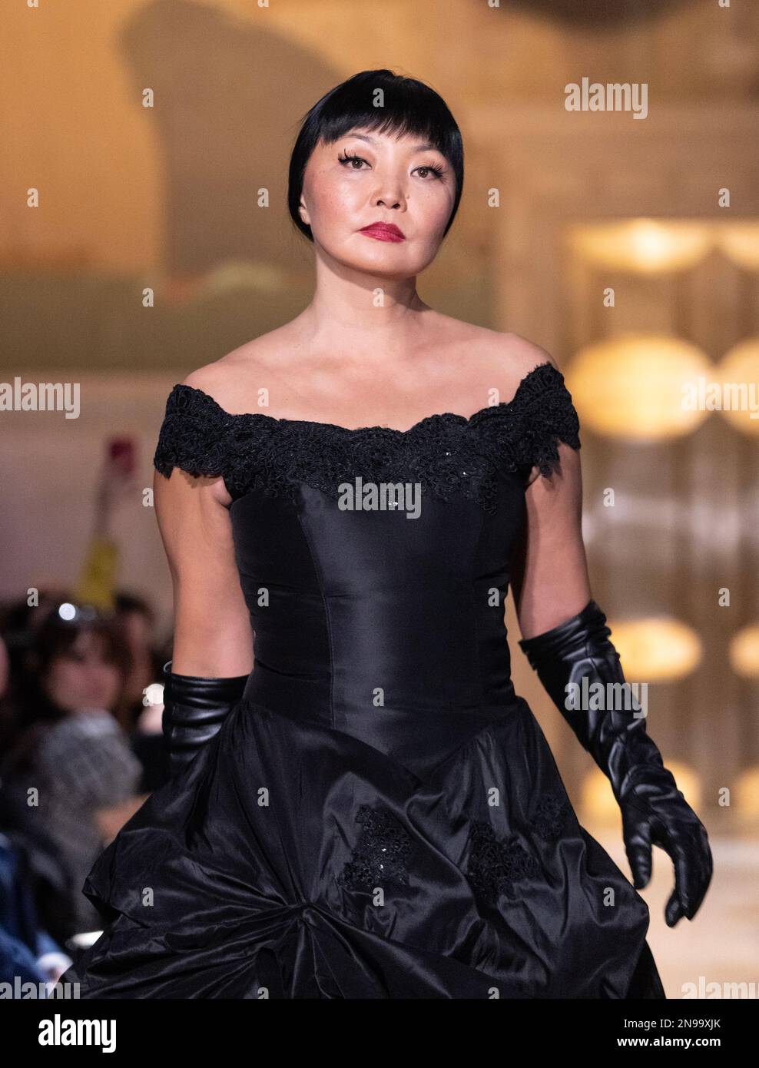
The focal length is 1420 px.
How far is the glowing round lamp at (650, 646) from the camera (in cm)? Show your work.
Edges: (615, 647), (702, 647)
True span ≈ 30.2 cm
Span in the image = 702 - 615 = 87 px
Depth = focal length * true span / span in the image = 1420 * 30.2 / 87 = 492.9 cm
